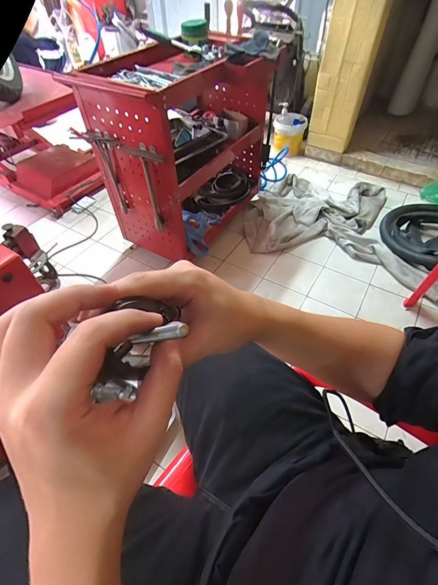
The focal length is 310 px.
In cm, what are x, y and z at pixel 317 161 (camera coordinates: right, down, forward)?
(69.0, -91.6, 215.8)

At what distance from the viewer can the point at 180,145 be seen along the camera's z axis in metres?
1.39

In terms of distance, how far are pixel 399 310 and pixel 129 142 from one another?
1200 millimetres

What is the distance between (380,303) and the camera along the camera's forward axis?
128.7 cm

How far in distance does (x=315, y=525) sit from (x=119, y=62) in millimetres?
1428

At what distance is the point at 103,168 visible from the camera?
116.7cm

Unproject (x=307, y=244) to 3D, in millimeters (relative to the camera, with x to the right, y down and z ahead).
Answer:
(430, -234, 1495)

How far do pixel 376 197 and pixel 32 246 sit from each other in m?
1.79

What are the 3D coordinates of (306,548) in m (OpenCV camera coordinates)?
(0.074, 0.218, 0.262)

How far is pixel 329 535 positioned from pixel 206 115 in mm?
1648

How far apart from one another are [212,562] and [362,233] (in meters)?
1.51

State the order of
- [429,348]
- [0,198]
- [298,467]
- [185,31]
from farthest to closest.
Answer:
[0,198] → [185,31] → [298,467] → [429,348]

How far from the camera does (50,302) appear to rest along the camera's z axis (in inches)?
5.95

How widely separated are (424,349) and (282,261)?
3.798 feet

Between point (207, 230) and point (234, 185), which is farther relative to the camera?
point (234, 185)

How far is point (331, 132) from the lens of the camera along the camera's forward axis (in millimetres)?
1991

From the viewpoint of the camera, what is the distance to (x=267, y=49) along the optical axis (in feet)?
3.45

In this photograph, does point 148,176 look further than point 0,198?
No

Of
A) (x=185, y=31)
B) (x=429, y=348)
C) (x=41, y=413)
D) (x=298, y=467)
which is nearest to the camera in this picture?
(x=41, y=413)

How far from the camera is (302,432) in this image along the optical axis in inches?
16.15

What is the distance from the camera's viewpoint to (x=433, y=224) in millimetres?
1564

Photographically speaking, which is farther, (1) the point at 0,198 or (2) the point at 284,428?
(1) the point at 0,198

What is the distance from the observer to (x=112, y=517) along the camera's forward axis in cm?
14.6
